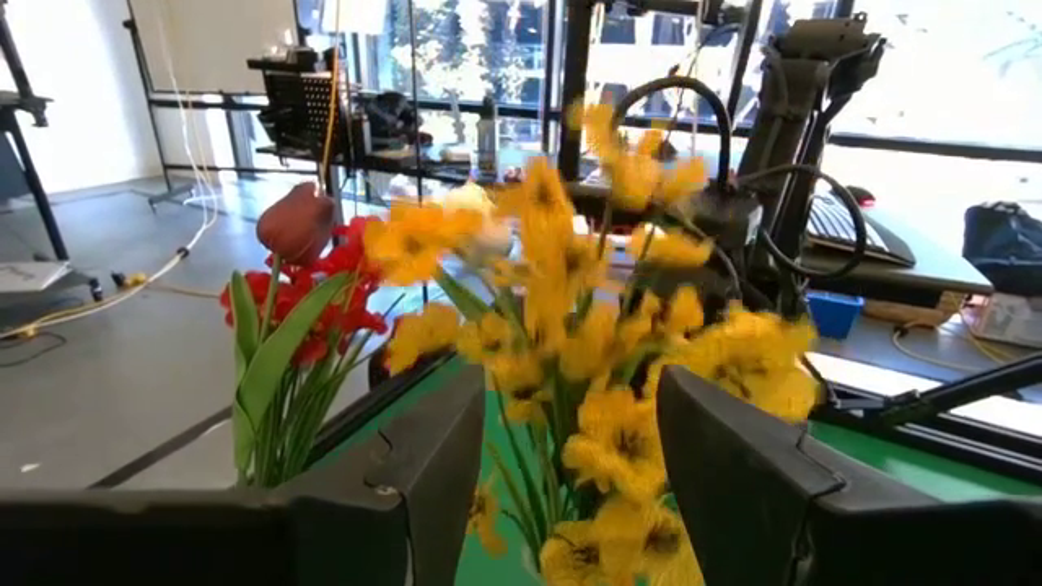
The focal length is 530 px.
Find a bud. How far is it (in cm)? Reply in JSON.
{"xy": [293, 220], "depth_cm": 28.3}
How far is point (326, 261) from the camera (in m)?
0.29
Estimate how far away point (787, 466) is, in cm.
6.3
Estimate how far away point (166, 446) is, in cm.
185.9
